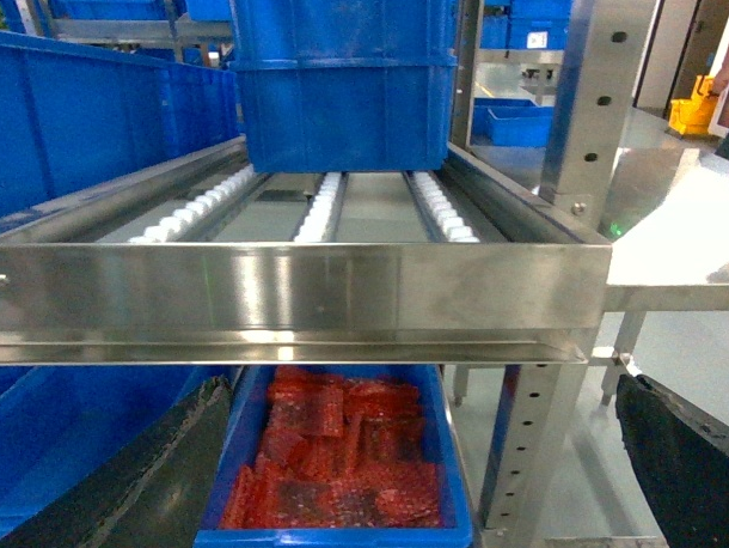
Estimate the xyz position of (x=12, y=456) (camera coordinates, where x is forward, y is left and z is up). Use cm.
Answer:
(84.1, 61.2, -31.8)

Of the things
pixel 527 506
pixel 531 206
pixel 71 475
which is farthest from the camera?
pixel 71 475

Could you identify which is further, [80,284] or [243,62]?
[243,62]

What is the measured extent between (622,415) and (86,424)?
1.132 m

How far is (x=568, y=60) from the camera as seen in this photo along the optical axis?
0.428 m

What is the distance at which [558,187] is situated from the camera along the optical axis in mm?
465

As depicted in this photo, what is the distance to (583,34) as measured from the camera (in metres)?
0.405

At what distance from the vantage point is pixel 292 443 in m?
0.807

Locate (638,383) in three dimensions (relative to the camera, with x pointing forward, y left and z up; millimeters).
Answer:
(97, -57, -23)

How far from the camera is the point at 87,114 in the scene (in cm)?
58.7

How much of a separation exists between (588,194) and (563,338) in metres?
0.164

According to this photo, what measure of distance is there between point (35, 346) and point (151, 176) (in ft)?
1.015

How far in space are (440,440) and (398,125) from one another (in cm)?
49.6

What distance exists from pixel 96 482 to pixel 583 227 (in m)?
0.387

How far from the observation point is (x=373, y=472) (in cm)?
74.6

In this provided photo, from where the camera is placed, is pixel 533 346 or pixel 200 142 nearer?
pixel 533 346

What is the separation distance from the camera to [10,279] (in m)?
0.355

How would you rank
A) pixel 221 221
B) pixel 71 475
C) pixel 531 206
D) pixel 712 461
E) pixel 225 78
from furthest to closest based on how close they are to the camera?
1. pixel 225 78
2. pixel 71 475
3. pixel 221 221
4. pixel 531 206
5. pixel 712 461

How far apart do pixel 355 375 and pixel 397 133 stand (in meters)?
0.502

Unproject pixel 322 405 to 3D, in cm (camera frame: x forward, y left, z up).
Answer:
(89.8, 8.0, -24.7)

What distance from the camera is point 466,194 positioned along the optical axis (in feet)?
2.330

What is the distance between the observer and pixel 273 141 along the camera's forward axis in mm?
785

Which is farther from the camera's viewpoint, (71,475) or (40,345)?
(71,475)
